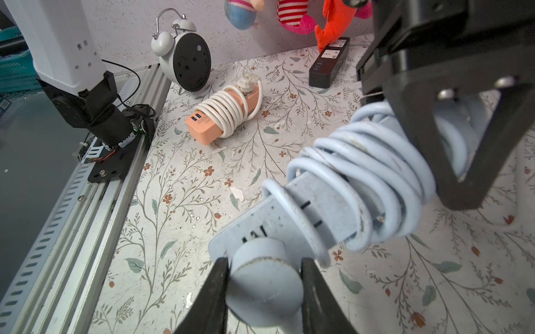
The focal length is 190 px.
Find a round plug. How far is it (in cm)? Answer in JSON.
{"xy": [263, 283], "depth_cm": 7.9}
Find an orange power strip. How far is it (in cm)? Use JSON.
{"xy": [202, 130], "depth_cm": 31.6}
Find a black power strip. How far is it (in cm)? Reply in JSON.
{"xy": [328, 62], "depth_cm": 41.6}
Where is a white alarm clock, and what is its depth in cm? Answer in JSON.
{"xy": [182, 55], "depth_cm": 40.5}
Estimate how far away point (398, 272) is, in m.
0.213
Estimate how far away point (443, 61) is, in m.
0.084
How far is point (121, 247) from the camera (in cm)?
27.6
